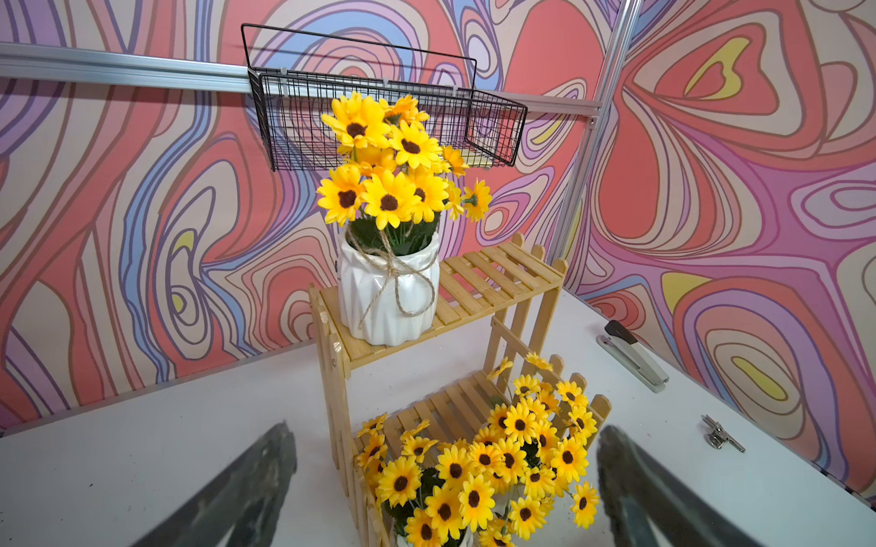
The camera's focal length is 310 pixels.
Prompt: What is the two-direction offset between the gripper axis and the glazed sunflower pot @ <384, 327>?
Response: 1.8 in to the left and 2.6 in down.

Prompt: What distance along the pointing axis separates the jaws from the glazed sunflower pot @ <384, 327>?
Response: 5.6 in.

